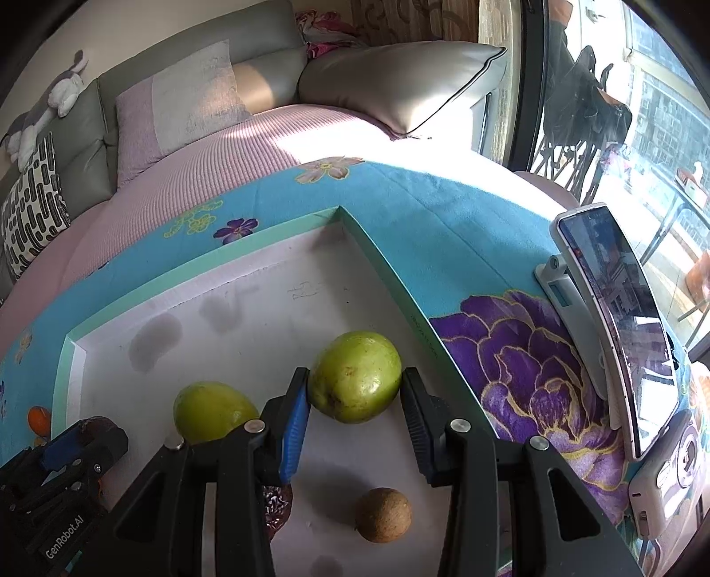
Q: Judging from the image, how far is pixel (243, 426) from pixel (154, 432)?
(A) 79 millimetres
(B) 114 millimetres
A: B
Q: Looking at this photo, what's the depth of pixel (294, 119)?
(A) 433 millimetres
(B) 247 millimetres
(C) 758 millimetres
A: A
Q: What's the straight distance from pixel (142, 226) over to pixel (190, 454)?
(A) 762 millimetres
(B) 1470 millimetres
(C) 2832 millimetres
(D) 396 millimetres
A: D
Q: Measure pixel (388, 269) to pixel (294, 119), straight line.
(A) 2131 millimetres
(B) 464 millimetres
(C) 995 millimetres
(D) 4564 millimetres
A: B
